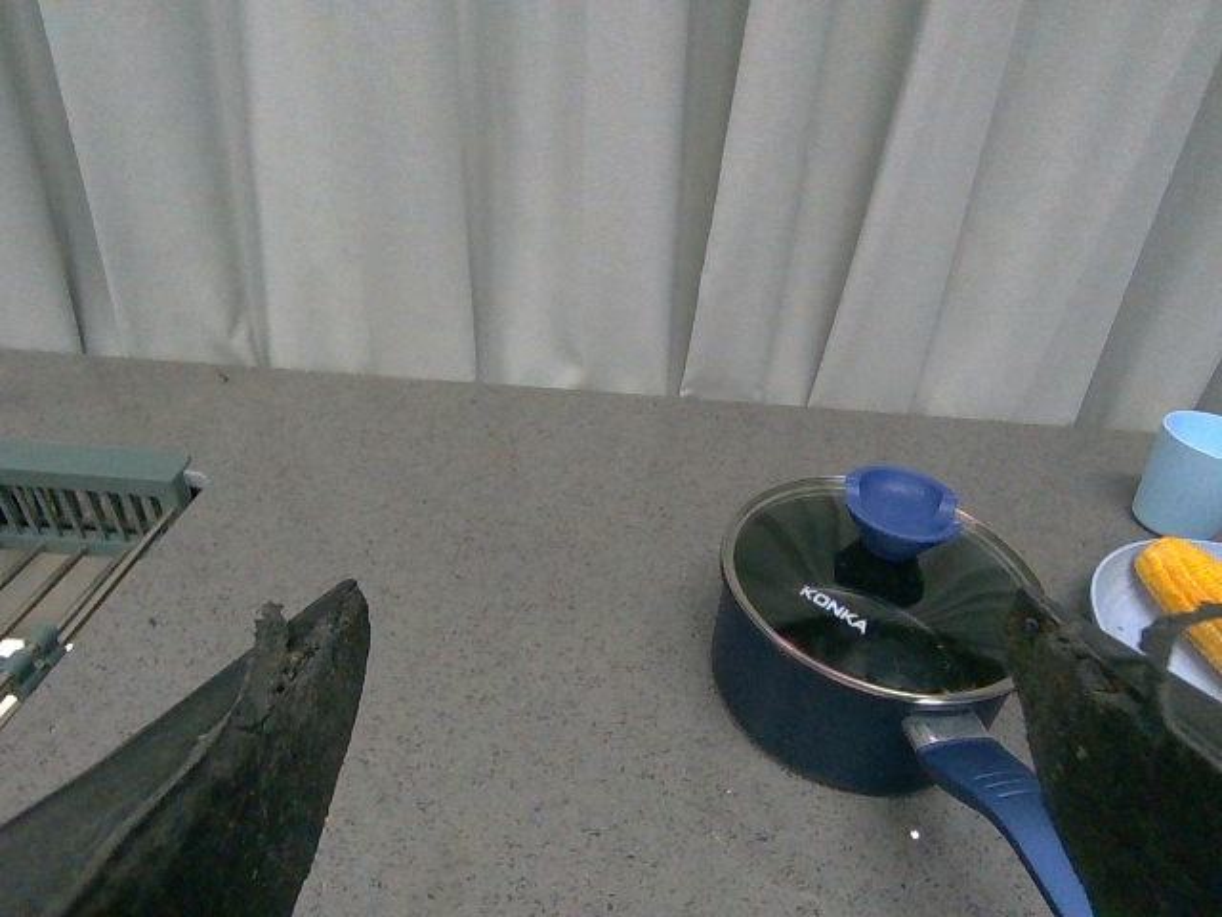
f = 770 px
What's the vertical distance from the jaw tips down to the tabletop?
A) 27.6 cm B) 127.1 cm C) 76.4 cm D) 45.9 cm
A
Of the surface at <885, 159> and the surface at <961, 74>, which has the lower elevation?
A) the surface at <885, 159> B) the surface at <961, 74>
A
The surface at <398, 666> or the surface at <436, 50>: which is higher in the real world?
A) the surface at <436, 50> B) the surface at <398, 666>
A
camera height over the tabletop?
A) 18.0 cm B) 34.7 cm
B
